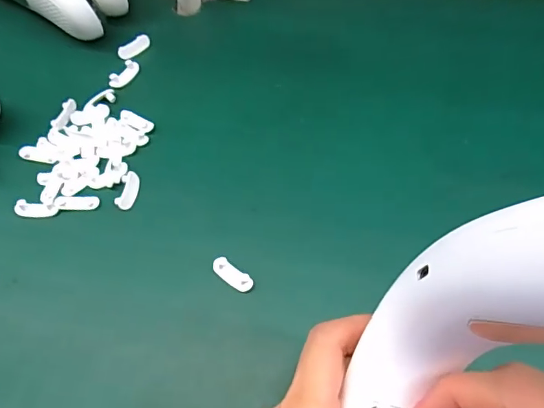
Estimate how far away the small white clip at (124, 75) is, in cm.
36.0
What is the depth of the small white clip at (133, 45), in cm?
37.7
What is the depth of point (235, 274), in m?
0.278
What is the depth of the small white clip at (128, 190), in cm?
31.1
